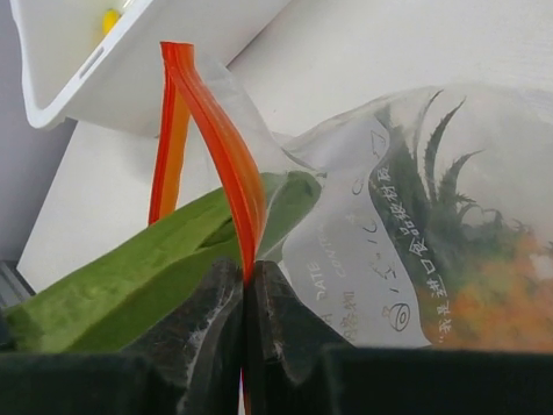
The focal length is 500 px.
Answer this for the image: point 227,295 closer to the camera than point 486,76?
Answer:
Yes
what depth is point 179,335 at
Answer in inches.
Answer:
Its depth is about 3.4 inches.
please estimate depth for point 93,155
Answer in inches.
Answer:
26.6 inches from the camera.
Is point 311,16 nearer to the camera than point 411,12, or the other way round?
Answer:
That's point 411,12.
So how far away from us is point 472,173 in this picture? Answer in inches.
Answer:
13.9 inches, roughly.
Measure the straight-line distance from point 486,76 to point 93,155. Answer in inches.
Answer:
Roughly 19.9 inches.
